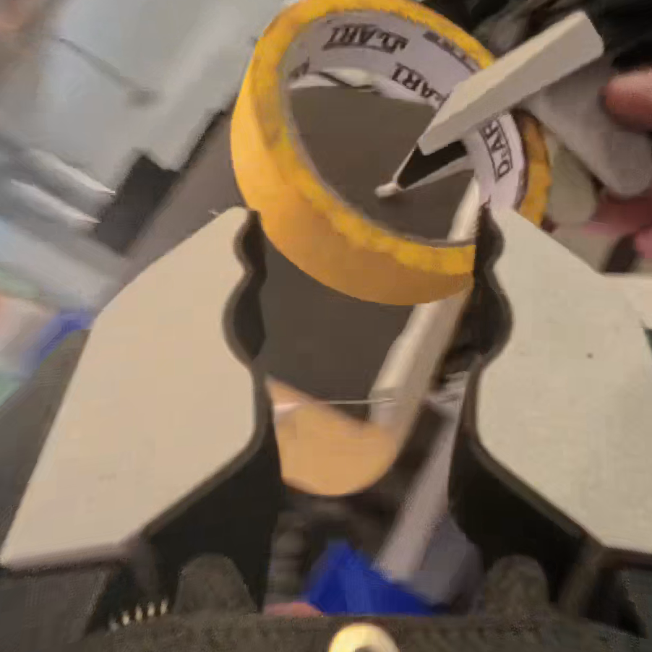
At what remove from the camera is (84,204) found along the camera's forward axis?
4.334 metres

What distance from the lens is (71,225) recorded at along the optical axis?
13.917 ft

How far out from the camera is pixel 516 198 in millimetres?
175

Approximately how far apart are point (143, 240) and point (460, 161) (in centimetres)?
54.1

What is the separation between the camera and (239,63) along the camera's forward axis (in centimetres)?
451.1

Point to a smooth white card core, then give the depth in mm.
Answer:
(504,159), 183 mm

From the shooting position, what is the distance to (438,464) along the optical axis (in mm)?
654

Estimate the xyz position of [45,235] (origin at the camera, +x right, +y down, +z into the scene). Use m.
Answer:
(-2.016, -0.718, 4.318)

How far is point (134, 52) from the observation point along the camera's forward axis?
433.3 cm

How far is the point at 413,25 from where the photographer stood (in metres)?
0.173

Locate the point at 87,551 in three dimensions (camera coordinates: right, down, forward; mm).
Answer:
(-25, 22, 66)

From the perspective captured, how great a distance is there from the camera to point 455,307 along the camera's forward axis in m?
0.421
